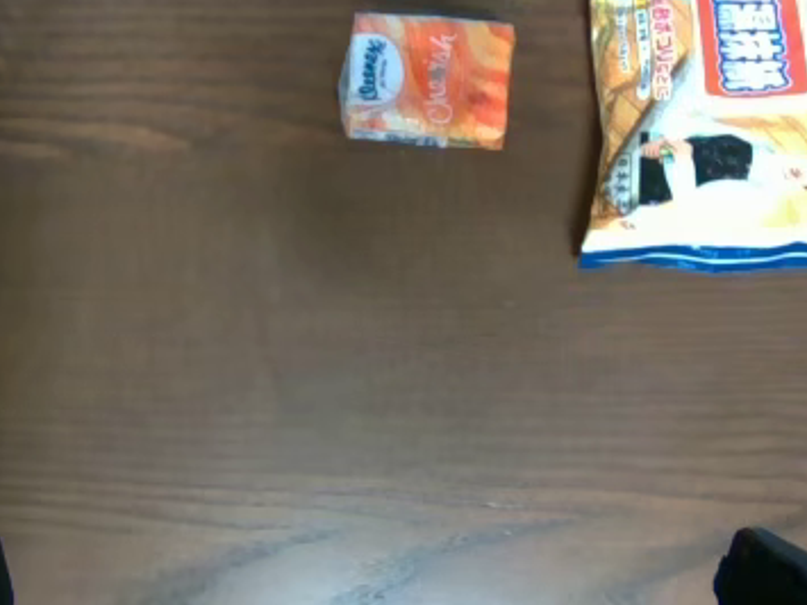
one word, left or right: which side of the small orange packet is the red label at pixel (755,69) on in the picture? right
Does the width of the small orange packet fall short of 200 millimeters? yes
